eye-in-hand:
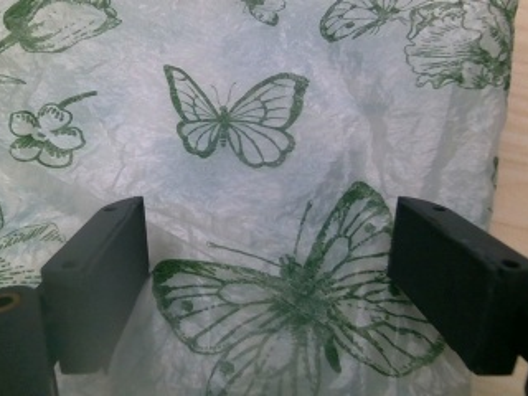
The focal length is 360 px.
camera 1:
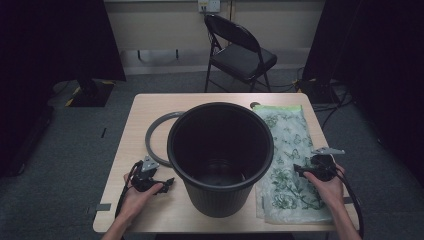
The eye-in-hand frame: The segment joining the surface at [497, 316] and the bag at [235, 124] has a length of 93 mm.
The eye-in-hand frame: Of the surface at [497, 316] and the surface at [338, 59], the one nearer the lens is the surface at [497, 316].
